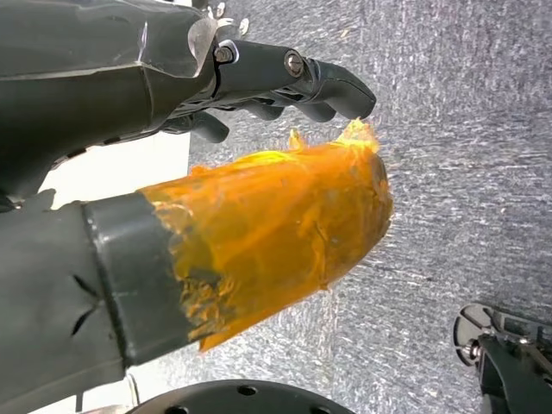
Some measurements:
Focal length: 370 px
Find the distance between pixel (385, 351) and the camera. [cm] 68.0
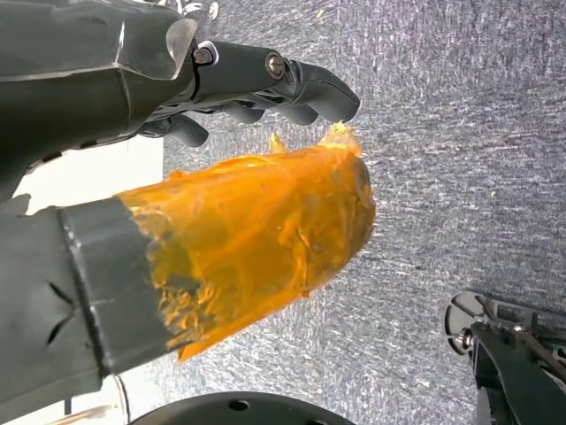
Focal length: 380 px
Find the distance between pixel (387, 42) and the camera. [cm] 66.9
